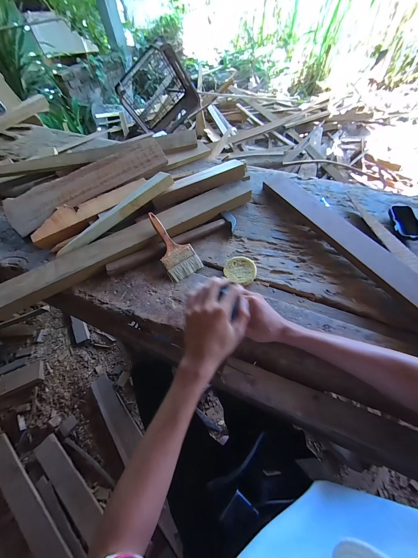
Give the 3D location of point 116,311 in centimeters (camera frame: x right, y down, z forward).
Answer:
(-21.4, 7.4, 48.7)

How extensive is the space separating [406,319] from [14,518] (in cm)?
148.3

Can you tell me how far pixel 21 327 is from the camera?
119.5 centimetres

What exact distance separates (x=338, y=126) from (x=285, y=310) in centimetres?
187.6

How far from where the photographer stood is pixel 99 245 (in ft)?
1.801

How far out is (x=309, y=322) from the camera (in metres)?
0.442

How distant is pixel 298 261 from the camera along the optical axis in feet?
1.743

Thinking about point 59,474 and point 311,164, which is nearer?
point 59,474

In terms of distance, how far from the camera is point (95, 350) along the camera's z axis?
1.148 meters

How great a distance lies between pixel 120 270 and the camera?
521mm

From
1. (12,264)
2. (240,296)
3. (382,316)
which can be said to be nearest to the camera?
(240,296)

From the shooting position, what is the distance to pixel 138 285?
52.2cm

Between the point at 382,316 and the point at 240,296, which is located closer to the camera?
the point at 240,296

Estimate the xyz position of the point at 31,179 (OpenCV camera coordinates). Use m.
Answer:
(-0.643, -0.360, 0.766)

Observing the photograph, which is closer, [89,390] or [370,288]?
[370,288]

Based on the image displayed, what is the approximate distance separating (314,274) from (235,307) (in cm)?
25.7

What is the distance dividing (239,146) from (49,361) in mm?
1762

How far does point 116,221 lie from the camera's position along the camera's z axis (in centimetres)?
57.8

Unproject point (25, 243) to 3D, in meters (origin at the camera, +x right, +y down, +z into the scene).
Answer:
(-0.541, -0.104, 0.624)

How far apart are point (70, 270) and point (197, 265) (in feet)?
1.002

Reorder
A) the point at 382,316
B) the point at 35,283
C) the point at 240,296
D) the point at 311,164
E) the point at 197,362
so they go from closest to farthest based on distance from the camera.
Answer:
the point at 197,362 < the point at 240,296 < the point at 382,316 < the point at 35,283 < the point at 311,164

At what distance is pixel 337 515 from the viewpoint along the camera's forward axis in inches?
10.98

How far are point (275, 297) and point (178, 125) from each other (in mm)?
1507
